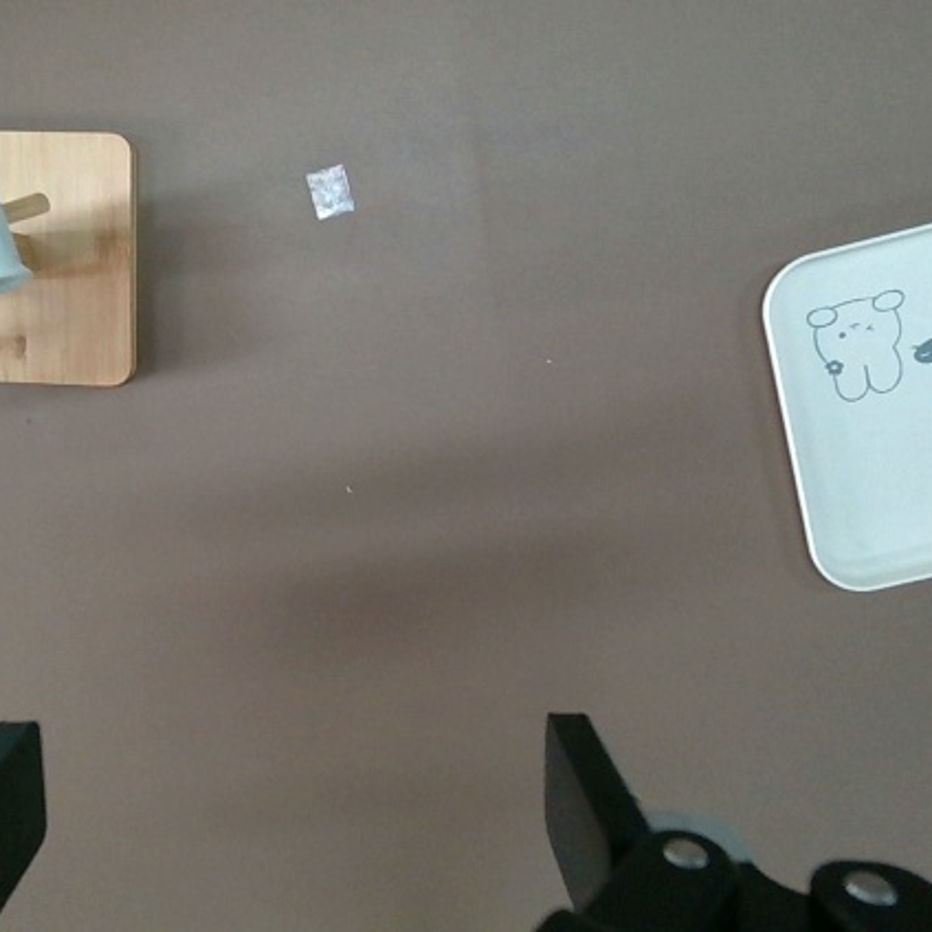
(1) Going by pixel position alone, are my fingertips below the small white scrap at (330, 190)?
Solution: yes
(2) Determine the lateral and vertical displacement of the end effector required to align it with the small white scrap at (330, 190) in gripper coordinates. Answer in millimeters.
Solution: 5 millimeters to the left / 170 millimeters up
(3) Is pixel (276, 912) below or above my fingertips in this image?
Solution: below
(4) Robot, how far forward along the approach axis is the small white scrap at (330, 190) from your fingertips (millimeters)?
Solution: 390 millimeters
